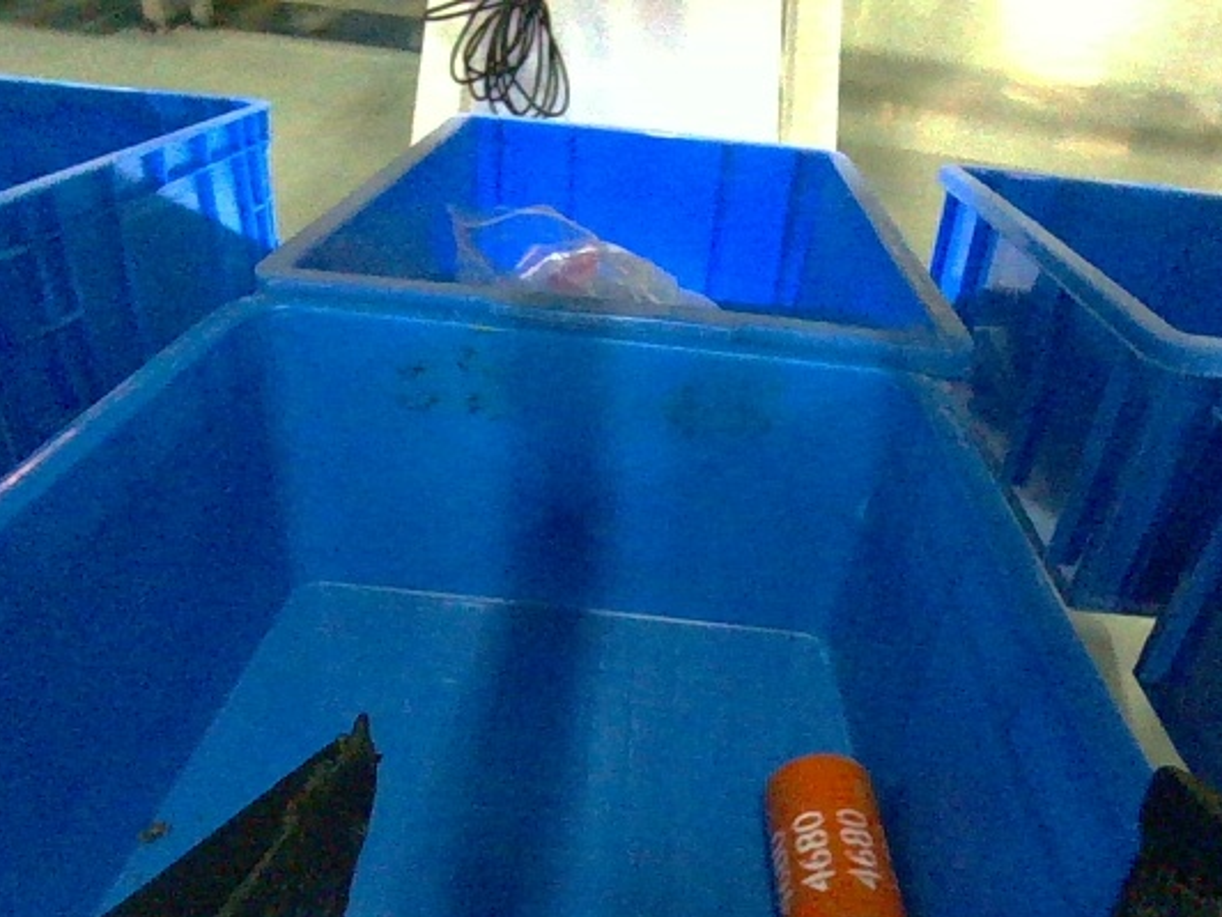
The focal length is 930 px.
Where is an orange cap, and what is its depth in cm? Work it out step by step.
Pixel: (841, 869)
Edge pixels: (777, 881), (889, 867)
Apparent span = sqrt((889 - 777)^2 + (881 - 867)^2) = 113 px
Real span ≈ 4.1 cm
Depth = focal length * real span / apparent span = 930 * 4.1 / 113 = 33.7 cm
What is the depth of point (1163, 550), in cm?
51.3
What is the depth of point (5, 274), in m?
0.505
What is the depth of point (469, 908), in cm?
35.6
